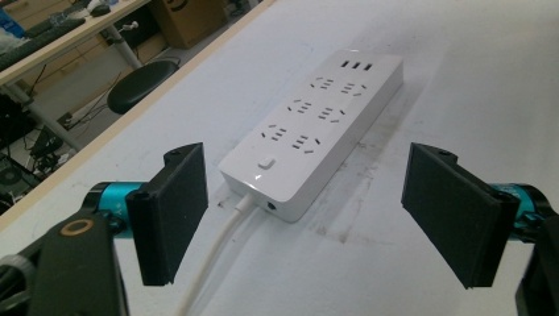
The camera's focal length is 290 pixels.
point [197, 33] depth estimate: 263 centimeters
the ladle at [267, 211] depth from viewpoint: ladle not visible
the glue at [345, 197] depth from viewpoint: not visible
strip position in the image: [315, 129]
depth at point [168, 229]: 8 centimeters
